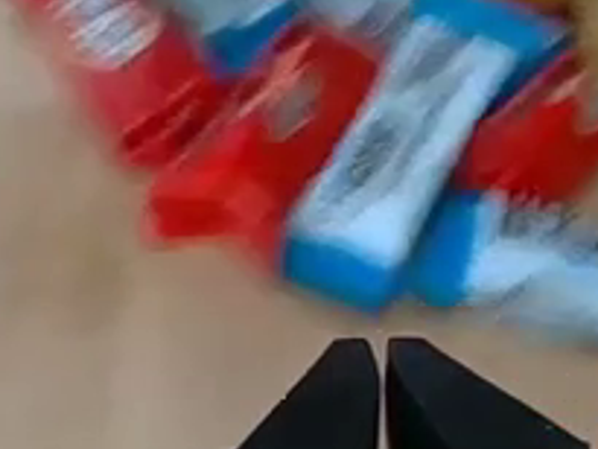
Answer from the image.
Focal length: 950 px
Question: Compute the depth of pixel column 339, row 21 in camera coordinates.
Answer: 255 mm

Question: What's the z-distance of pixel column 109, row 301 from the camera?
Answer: 216 mm

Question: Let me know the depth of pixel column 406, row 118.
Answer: 231 mm

